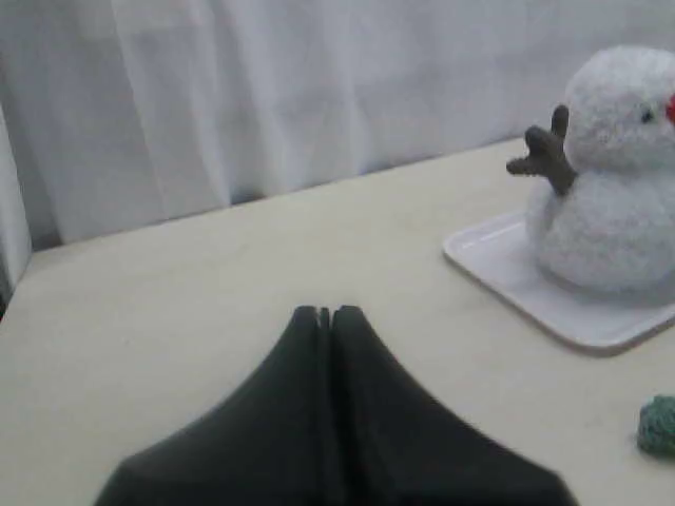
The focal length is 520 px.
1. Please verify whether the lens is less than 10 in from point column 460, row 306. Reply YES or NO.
NO
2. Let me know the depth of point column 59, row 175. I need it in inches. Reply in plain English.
Point column 59, row 175 is at a depth of 24.1 in.
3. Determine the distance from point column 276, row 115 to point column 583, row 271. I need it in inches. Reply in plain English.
The distance separating point column 276, row 115 and point column 583, row 271 is roughly 16.2 in.
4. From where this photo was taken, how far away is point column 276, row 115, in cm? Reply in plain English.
The range from the camera to point column 276, row 115 is 66.3 cm.
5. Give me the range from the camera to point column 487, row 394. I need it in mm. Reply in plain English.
The camera is separated from point column 487, row 394 by 360 mm.
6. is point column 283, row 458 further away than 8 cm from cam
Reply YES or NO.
NO
